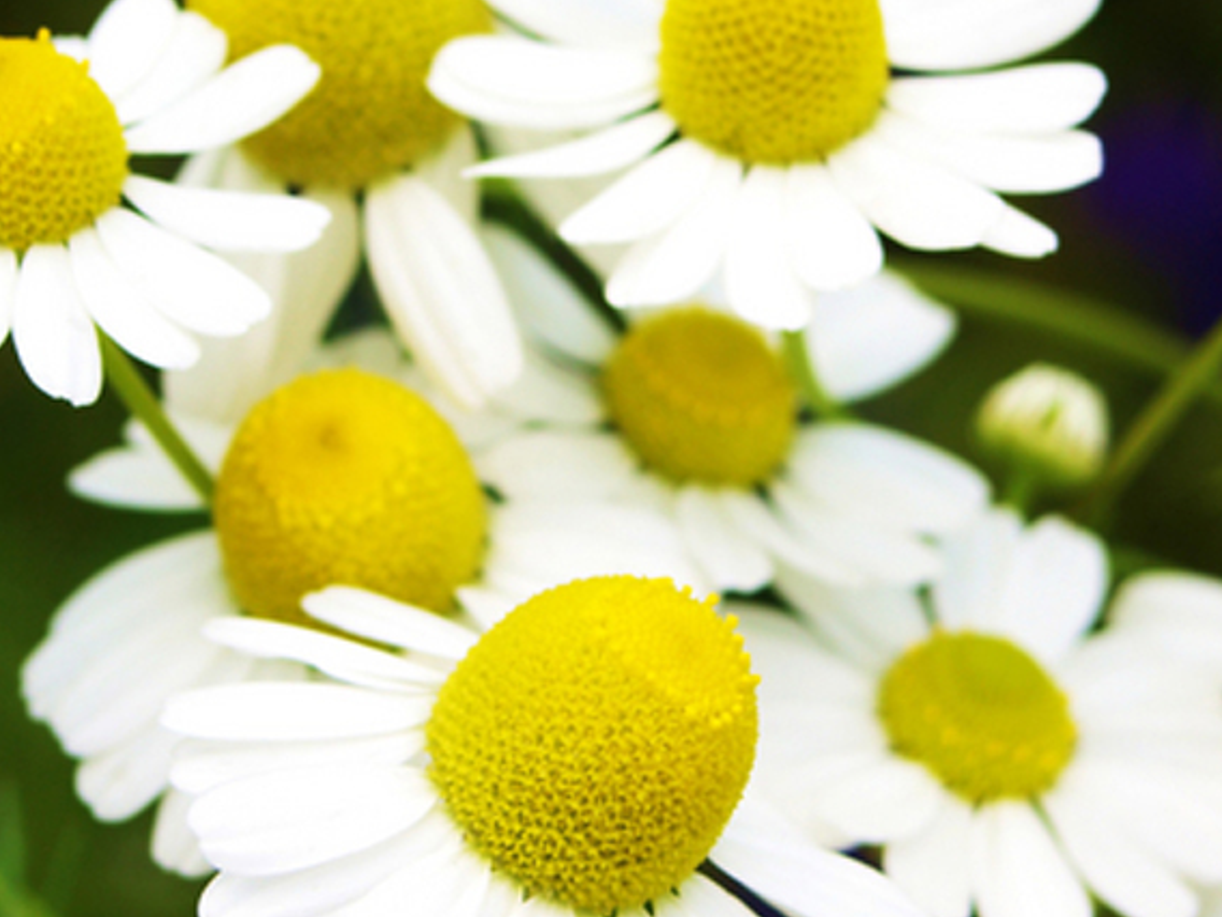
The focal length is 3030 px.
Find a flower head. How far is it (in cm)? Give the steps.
Pixel: (773, 95)
Edge pixels: (444, 50), (1096, 140)
Span in the image = √((1096 - 444)² + (140 - 50)²) = 658 px
Real span ≈ 1.8 cm
Distance from the camera = focal length × real span / span in the image = 3030 × 1.8 / 658 = 8.3 cm
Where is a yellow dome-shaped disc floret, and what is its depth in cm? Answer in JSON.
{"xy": [599, 739], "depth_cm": 7.5}
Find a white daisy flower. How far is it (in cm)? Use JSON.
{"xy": [528, 868], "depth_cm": 7.6}
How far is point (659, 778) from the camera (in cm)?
7.5
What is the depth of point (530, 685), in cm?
7.6
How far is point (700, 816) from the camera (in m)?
0.08
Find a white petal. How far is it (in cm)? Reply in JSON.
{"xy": [442, 289], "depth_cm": 8.6}
